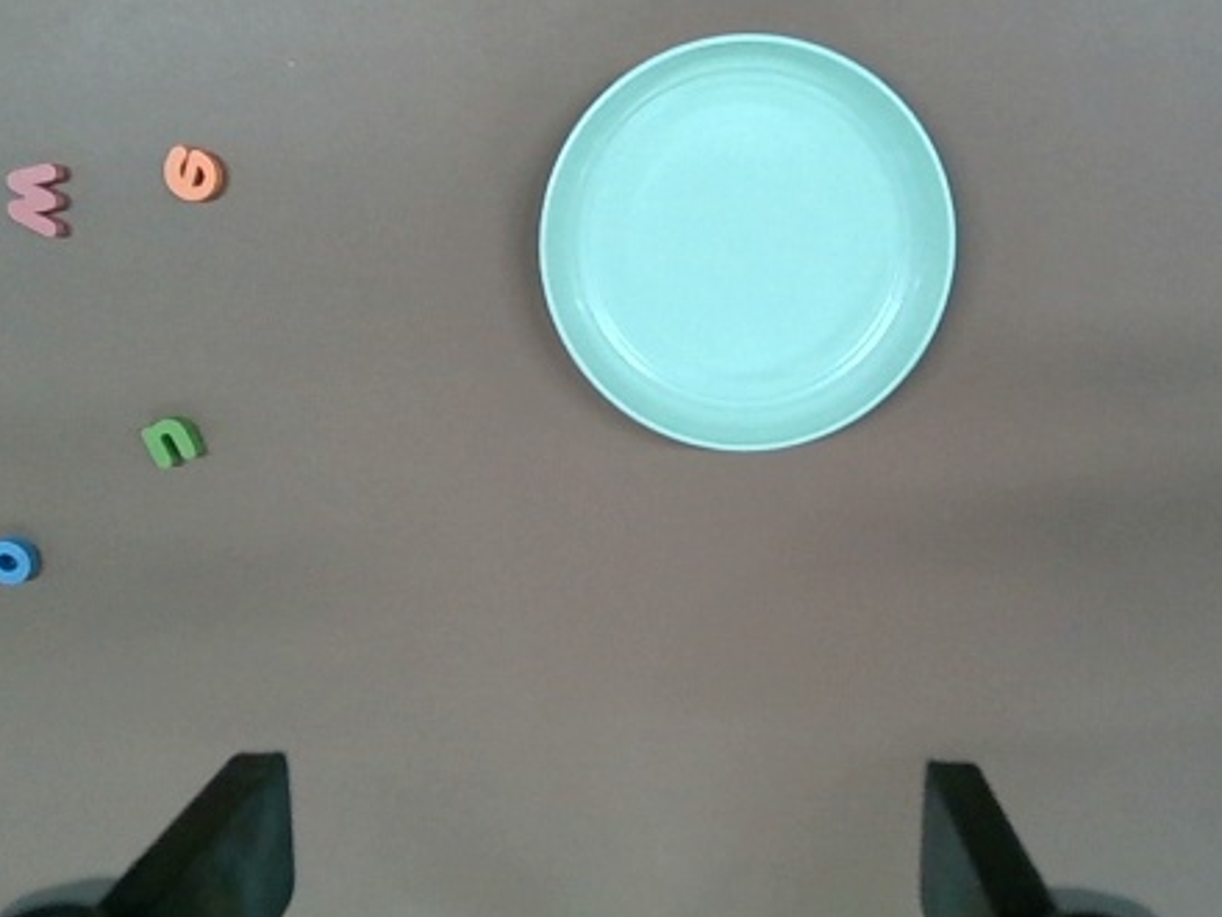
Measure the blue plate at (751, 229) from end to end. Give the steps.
Actual size ≈ 19.8 cm
Opposite edges: (540, 243), (953, 243)
Size in the image = 953 - 540 = 413 px
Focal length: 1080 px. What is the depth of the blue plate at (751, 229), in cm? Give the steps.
Depth = focal length × actual size / size in the image = 1080 × 19.8 / 413 = 51.8 cm
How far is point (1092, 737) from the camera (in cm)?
60.3
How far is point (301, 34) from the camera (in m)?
0.515
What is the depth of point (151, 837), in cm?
62.5
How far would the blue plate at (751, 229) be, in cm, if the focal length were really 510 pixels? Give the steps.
Depth = focal length × actual size / size in the image = 510 × 19.8 / 413 = 24.5 cm
